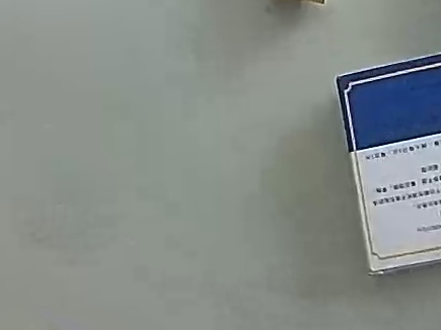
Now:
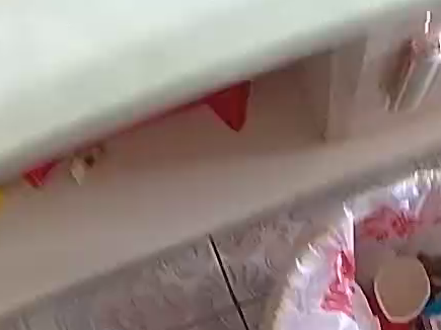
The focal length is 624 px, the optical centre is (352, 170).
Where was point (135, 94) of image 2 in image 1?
out of view
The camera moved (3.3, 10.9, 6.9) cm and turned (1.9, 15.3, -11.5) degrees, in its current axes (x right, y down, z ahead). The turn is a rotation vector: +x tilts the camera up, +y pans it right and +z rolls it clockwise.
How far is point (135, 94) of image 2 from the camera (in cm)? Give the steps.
In image 1: out of view, so can't triangulate
Depth ≈ 18.6 cm
